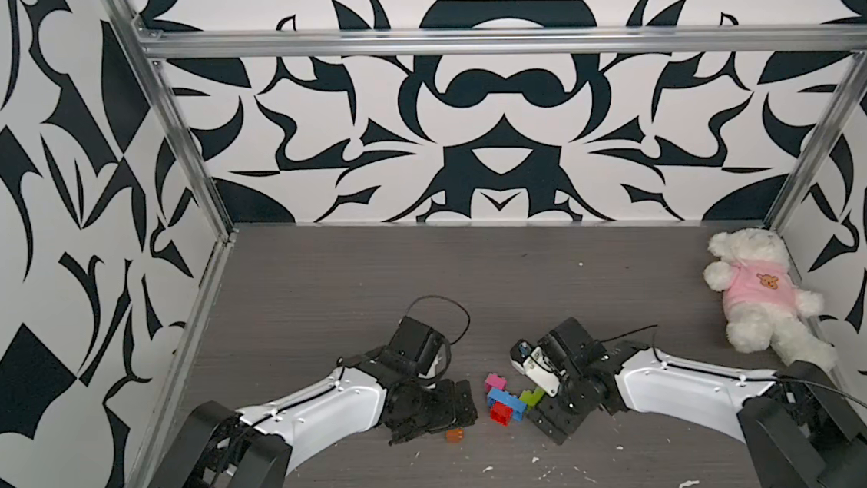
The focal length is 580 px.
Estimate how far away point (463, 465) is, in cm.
90.4
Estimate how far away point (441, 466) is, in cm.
90.2
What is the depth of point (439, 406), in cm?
82.1
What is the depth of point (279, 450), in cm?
47.0
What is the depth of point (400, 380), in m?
0.675
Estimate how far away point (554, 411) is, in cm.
85.2
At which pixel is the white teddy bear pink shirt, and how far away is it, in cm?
(766, 306), 100.2 cm
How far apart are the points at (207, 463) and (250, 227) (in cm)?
83.4
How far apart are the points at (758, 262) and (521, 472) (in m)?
0.568
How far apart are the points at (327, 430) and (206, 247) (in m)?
0.830
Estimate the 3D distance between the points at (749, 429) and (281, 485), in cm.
39.6
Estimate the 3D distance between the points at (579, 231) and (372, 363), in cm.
69.2
